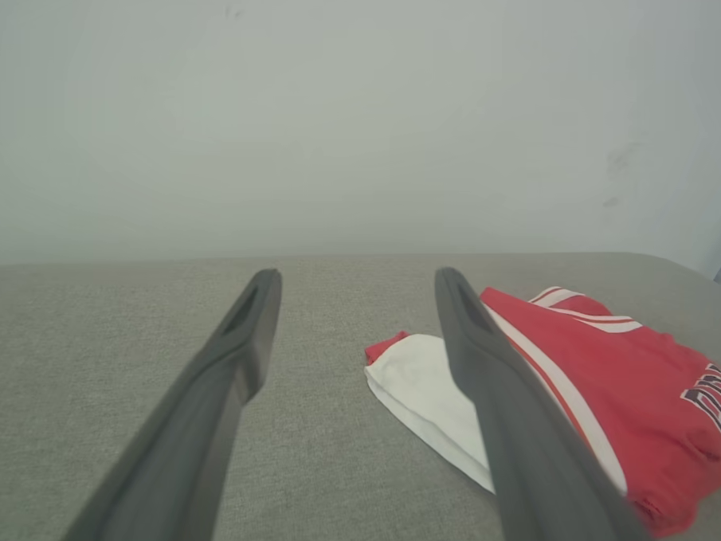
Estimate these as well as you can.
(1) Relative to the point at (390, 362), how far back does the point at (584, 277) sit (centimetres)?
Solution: 20.9
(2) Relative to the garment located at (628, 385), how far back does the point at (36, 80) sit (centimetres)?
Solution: 20.8
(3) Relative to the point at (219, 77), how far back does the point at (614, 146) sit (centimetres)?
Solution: 21.3
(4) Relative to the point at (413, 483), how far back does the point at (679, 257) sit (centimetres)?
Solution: 71.2
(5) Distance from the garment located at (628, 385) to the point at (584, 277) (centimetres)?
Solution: 28.5
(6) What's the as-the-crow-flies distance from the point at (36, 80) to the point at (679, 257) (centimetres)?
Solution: 132.4
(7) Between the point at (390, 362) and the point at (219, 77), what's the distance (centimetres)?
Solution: 44.1
